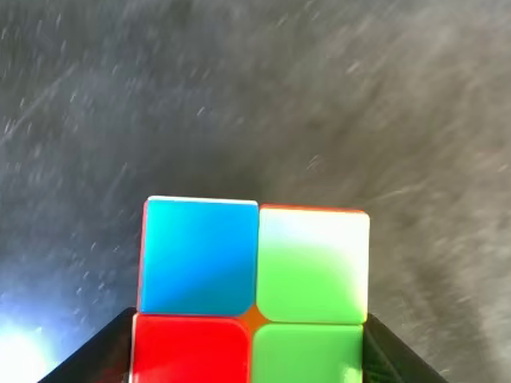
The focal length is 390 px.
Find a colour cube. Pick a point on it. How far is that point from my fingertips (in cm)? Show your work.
Where the fingertips would meet: at (249, 318), depth ≈ 9.9 cm
Colour cube: at (251, 316), depth ≈ 8.0 cm
Ahead = object depth - fingertip depth = 8.0 - 9.9 = -1.9 cm
Right of the fingertips ≈ 0.0 cm
Down from the fingertips ≈ -0.6 cm
Straight-line distance = sqrt(ahead^2 + right^2 + down^2) = sqrt((-1.9)^2 + 0.0^2 + (-0.6)^2) = 2.0 cm
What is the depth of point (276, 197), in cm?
17.3
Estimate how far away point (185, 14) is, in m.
0.171
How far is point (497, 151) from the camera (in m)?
0.205
